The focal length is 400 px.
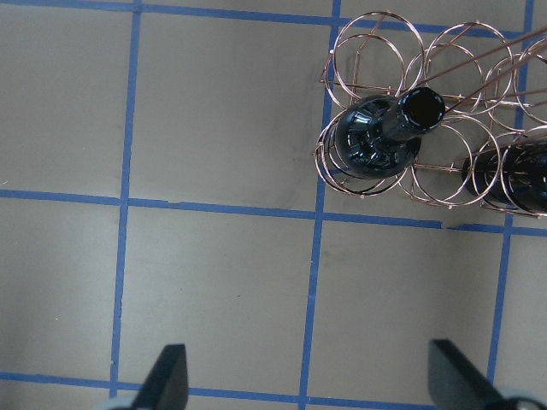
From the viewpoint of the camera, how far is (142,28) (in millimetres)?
483

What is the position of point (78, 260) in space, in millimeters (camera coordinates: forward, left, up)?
(501, 254, -74)

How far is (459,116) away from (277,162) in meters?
0.219

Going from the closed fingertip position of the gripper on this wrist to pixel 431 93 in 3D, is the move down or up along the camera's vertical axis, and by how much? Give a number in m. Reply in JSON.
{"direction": "up", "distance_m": 0.125}

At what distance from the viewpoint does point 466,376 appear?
0.118 m

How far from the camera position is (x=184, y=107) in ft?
1.603

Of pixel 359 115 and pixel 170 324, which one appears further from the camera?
pixel 170 324

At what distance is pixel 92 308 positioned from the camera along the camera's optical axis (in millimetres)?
504

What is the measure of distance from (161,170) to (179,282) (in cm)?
14.3

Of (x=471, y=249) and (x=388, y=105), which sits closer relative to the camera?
(x=388, y=105)

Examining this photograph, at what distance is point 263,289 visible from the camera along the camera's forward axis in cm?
50.1

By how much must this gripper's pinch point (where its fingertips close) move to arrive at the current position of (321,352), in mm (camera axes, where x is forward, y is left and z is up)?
(345, -44, -132)

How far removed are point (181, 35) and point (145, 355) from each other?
406mm

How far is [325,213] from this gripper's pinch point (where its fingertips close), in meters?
0.342

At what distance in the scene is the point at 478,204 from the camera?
0.493 meters

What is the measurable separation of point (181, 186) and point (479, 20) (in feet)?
1.377

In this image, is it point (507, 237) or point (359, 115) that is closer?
point (359, 115)

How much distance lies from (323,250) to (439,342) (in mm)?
357

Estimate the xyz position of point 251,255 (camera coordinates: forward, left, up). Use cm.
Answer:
(49.9, 3.4, -6.7)

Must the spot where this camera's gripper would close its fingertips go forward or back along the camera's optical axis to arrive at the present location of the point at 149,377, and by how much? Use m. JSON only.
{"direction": "back", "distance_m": 0.040}

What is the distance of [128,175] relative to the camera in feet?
1.621

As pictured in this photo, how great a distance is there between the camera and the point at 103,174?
49.4cm

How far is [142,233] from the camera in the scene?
0.498 m

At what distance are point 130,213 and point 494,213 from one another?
1.499 ft

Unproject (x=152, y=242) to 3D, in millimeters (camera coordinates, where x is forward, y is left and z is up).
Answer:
(499, 159, -50)
